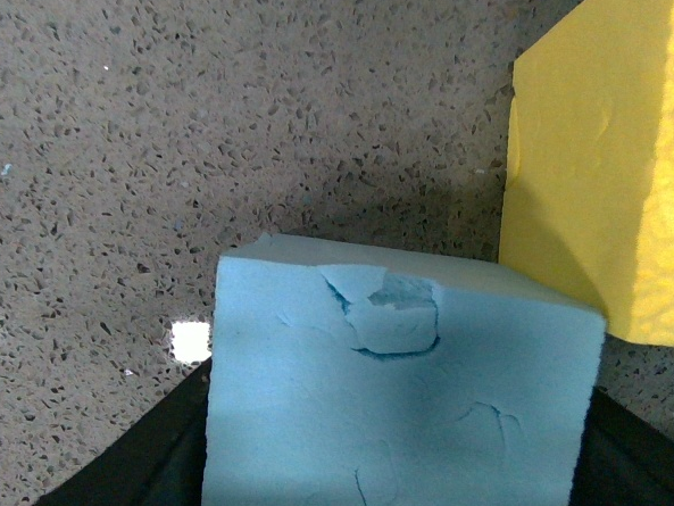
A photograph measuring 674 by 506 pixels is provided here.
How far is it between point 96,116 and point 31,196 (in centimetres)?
2.9

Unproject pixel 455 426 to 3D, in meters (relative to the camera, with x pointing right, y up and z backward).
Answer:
(0.018, -0.027, -0.069)

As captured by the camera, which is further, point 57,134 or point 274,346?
point 57,134

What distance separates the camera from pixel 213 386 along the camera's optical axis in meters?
0.070

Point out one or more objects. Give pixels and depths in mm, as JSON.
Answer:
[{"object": "yellow block", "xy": [604, 167], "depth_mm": 72}]

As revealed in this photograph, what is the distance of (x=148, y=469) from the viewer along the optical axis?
0.202 feet

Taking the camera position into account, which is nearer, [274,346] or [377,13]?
[274,346]

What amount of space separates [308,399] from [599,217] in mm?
54

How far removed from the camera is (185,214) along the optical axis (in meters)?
0.124

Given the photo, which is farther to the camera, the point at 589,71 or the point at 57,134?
the point at 57,134

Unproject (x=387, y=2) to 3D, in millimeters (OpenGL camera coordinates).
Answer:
(13, 64, -116)

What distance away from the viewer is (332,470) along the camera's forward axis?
70 millimetres

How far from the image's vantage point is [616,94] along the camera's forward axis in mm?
70

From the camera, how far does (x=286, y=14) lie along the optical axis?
11.7cm

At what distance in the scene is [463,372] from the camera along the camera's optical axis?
0.225 feet

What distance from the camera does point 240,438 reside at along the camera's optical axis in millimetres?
70

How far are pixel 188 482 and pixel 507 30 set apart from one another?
0.121 metres

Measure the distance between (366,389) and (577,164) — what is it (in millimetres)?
54
